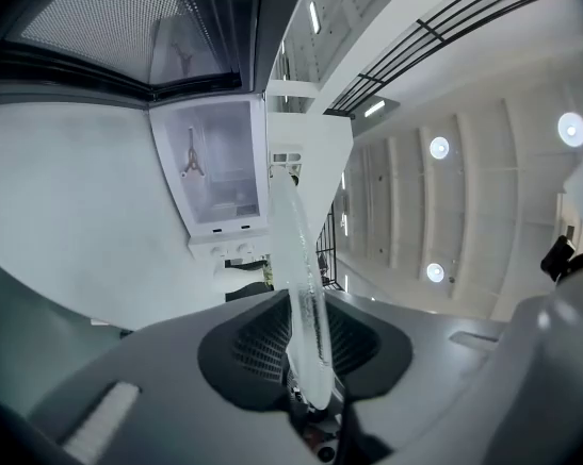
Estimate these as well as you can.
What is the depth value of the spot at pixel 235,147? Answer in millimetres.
321 mm, roughly.
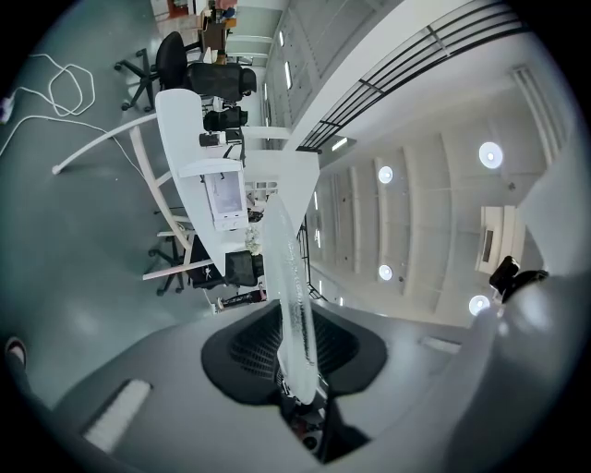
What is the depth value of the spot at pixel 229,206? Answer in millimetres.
922 mm, roughly.
